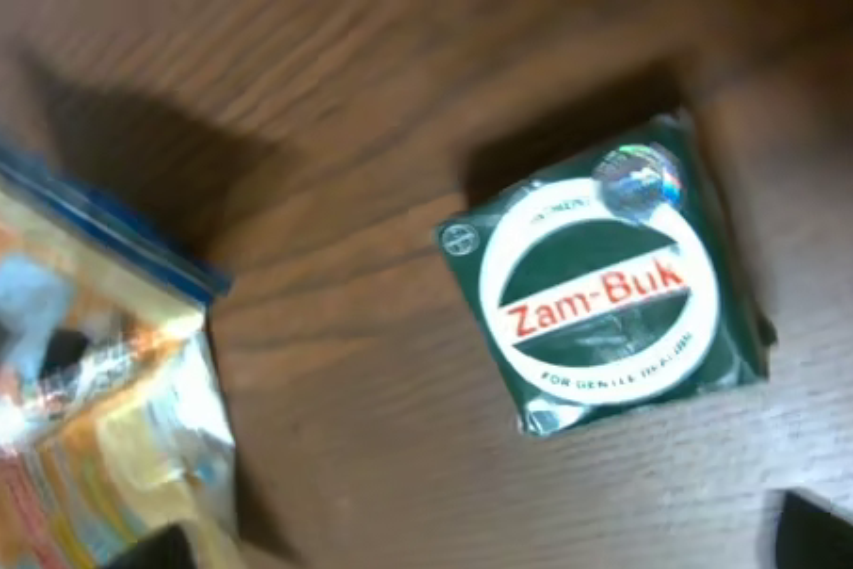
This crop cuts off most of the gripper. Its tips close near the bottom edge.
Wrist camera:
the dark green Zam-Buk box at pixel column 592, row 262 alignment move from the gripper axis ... Right 2.9 cm / up 2.8 cm.
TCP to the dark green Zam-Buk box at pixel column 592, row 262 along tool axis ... 6.3 cm.
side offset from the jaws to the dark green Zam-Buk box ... Right 2.9 cm.
